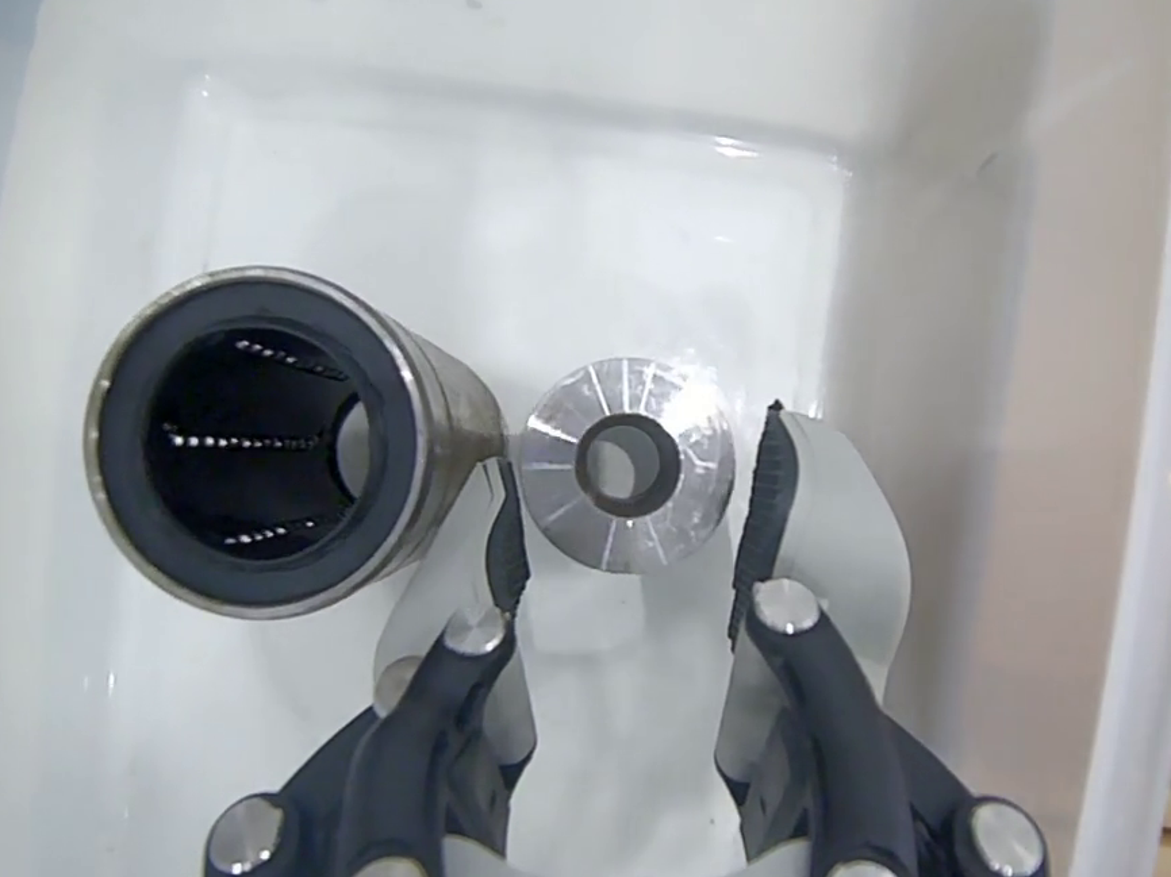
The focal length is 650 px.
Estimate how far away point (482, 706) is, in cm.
8.1
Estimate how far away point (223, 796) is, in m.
0.161
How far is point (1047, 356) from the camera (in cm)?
9.0
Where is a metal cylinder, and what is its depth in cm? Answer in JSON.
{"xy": [279, 443], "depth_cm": 12.4}
